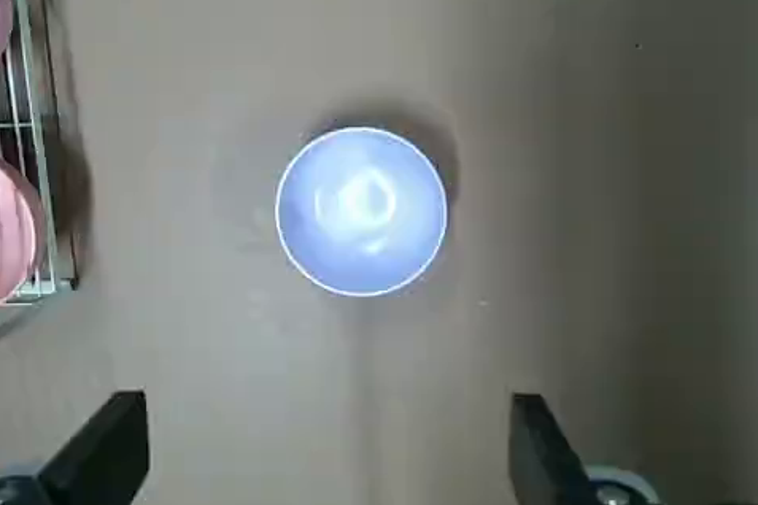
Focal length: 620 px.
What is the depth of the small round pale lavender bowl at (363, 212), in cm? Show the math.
Physical span ≈ 13.7 cm
Edges: (274, 212), (448, 212)
Apparent span = 448 - 274 = 174 px
Distance from the camera = focal length × physical span / apparent span = 620 × 13.7 / 174 = 48.8 cm
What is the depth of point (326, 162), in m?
0.507
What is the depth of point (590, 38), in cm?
50.1
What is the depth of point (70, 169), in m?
0.530
